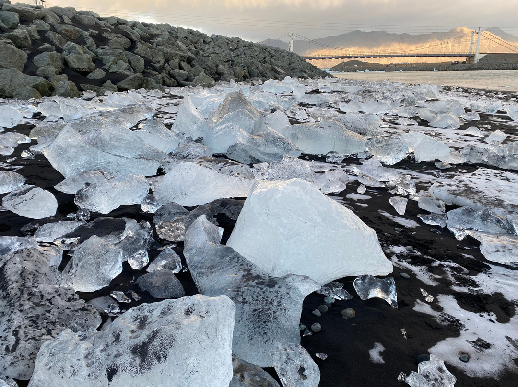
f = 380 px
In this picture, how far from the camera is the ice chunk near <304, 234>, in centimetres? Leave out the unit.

210

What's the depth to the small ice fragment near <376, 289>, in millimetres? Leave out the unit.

2045

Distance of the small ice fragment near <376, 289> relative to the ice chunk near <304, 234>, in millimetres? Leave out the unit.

476

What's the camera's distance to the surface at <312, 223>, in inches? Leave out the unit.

83

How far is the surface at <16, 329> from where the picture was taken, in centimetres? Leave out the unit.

176

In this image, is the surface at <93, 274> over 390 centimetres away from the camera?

no

